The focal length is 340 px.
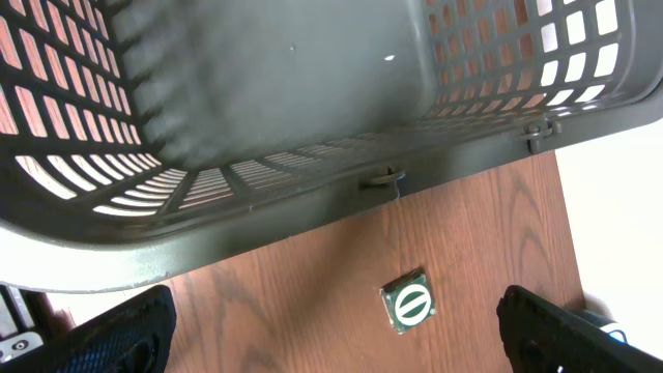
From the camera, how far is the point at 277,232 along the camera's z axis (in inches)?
5.54

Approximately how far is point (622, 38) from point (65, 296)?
0.560 m

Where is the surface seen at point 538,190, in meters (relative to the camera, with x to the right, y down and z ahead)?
(0.345, 0.005, 0.565)

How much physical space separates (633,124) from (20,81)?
1.136 feet

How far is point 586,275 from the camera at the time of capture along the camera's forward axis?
0.591 meters

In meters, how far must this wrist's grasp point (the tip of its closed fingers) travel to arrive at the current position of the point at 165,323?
0.047

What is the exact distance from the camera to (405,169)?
0.528 ft

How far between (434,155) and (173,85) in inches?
12.48

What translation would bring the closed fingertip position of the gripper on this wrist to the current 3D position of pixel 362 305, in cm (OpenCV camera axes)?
(3.9, 13.0, 37.2)

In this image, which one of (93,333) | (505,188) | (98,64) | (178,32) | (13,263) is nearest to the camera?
(93,333)

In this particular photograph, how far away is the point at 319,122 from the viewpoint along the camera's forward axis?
1.387 feet

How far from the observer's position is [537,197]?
56.6 centimetres

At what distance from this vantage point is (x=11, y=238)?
0.359ft

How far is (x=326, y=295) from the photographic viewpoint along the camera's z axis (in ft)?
1.475

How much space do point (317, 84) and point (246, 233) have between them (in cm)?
32.0

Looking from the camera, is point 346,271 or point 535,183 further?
point 535,183

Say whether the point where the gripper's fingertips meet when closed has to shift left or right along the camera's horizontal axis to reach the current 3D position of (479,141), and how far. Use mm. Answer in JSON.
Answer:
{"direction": "right", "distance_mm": 77}

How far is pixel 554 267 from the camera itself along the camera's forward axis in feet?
1.915

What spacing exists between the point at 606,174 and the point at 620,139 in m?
0.058

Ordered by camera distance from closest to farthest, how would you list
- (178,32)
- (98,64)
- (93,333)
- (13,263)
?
(93,333)
(13,263)
(98,64)
(178,32)

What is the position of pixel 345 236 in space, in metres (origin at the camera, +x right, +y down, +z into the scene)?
(0.015, 0.067, 0.456)

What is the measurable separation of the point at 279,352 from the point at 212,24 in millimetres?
406

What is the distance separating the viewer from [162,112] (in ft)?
1.195

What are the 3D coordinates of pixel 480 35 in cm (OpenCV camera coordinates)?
(16.4, -17.0, 37.5)

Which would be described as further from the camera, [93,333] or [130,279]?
[130,279]

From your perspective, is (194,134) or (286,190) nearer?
(286,190)

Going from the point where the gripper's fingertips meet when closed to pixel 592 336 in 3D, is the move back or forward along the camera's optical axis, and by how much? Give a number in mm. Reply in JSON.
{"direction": "back", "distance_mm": 31}
